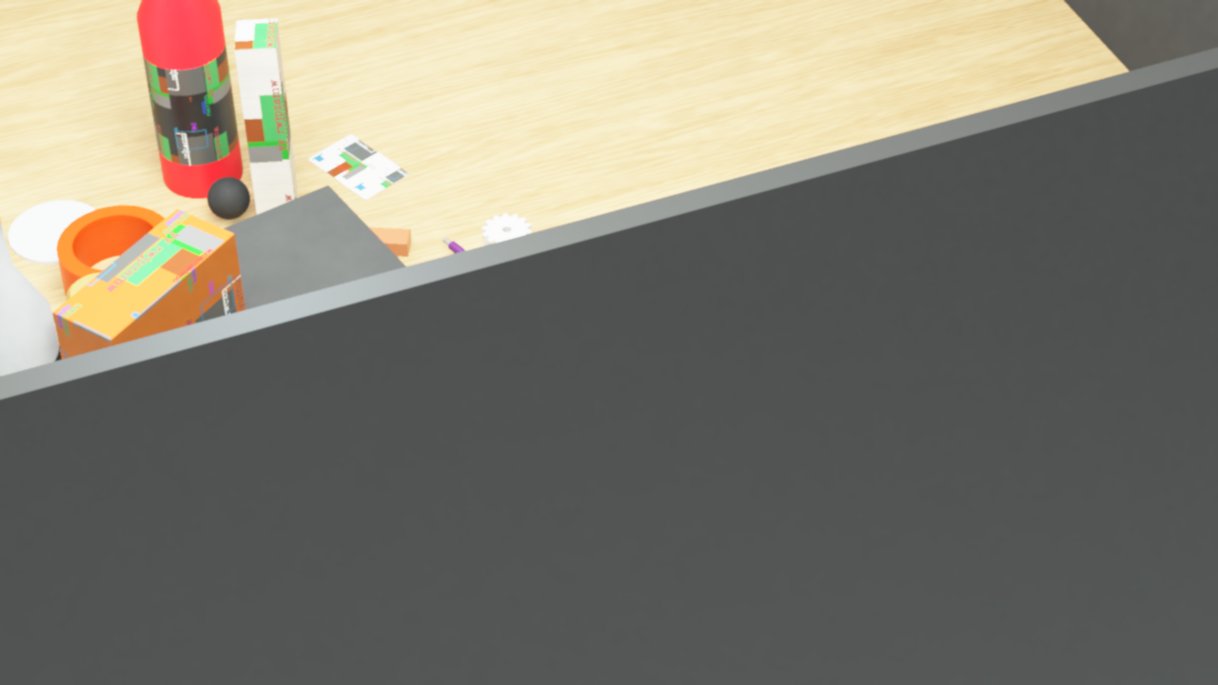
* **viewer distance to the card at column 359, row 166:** 2.48 metres
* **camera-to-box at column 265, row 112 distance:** 2.34 metres
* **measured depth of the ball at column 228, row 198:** 2.40 metres
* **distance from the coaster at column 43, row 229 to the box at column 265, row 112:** 0.25 metres
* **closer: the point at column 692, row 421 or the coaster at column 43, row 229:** The point at column 692, row 421
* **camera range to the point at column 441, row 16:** 2.66 metres
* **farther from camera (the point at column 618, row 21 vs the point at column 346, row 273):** The point at column 618, row 21
